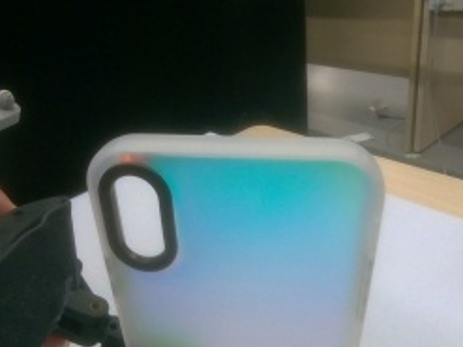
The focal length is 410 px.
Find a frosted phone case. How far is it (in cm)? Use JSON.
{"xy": [240, 312], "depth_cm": 10.0}
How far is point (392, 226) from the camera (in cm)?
37.4
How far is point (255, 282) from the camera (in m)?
0.10
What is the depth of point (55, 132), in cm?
90.8
